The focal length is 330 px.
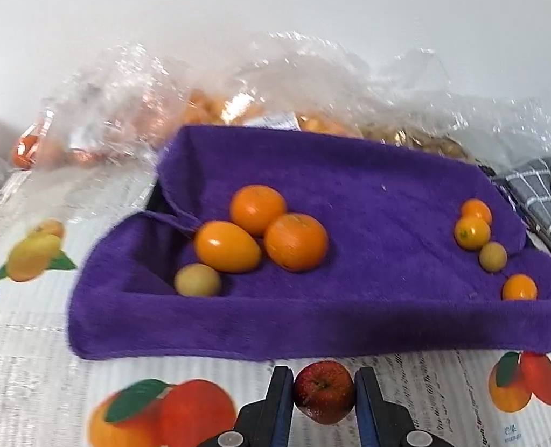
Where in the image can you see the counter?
(16, 404)

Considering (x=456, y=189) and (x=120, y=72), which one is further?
(x=456, y=189)

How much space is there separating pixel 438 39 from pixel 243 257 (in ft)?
1.321

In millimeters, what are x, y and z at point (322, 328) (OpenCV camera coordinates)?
(25, 55, 166)

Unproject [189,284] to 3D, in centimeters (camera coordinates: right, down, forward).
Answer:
(-5.0, 3.3, 18.4)

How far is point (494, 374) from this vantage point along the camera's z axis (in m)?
0.173

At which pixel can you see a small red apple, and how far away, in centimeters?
(324,391), 10.3 centimeters

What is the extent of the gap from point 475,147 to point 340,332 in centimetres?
38.1

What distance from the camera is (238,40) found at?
14.12 inches

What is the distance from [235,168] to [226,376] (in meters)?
0.196

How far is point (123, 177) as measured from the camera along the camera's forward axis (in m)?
0.299

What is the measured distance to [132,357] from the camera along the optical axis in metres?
0.167

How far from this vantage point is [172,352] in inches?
6.70

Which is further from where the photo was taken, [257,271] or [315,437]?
[257,271]

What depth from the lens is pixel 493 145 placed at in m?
0.373

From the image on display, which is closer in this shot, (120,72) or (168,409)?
(168,409)

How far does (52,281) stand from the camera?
202 mm

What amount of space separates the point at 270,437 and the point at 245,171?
0.261 m

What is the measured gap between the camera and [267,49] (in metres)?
0.345
